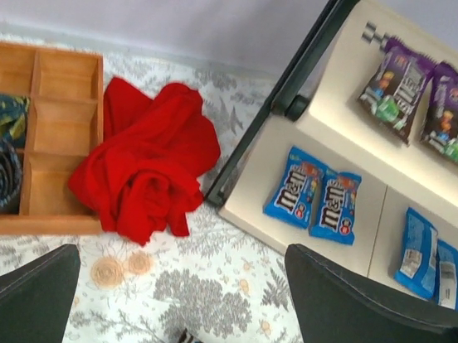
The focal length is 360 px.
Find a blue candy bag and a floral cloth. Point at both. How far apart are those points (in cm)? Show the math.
Blue candy bag: at (416, 275), depth ≈ 50.6 cm
Floral cloth: at (203, 283), depth ≈ 46.1 cm
Gap across the image ≈ 30.6 cm
Depth gap = 50.6 - 46.1 = 4.5 cm
Distance = √(gap across the image² + depth gap²) = √(30.6² + 4.5²) = 30.9 cm
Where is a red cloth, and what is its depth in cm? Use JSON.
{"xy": [134, 182], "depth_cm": 37.8}
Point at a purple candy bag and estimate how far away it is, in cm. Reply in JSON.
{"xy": [450, 132], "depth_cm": 33.2}
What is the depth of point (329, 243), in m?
0.510
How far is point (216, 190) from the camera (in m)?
0.491
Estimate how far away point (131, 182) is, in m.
0.385
